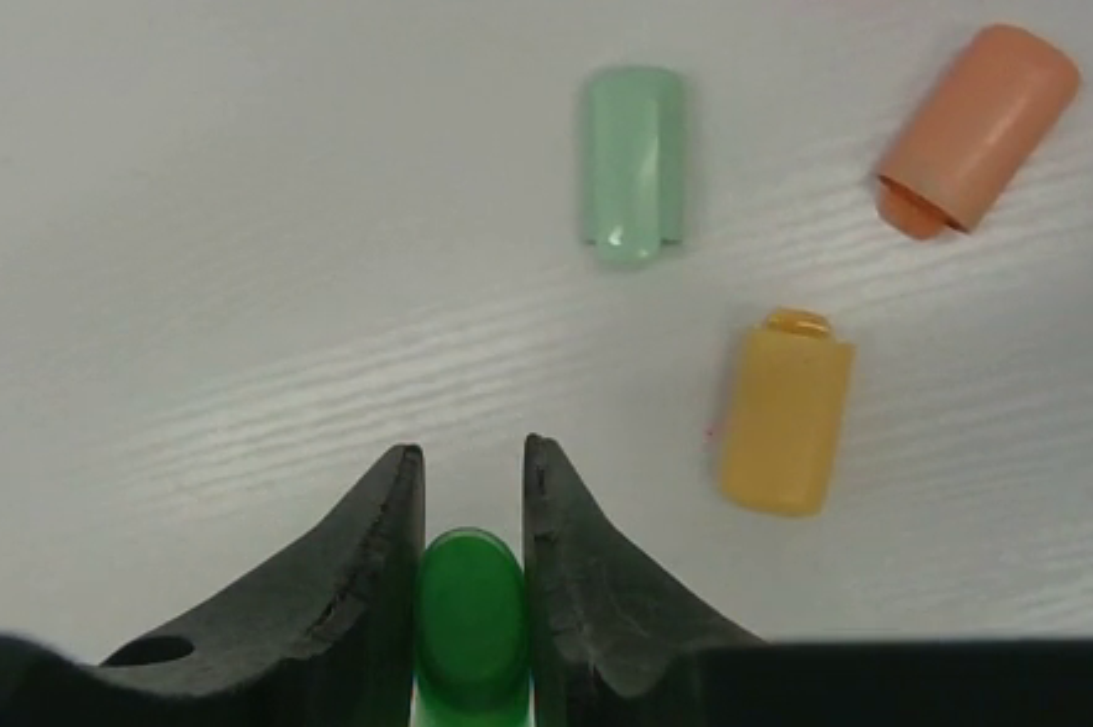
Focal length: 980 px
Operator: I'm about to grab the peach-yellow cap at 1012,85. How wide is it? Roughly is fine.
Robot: 2 centimetres
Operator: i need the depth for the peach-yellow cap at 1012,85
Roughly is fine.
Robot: 20 centimetres
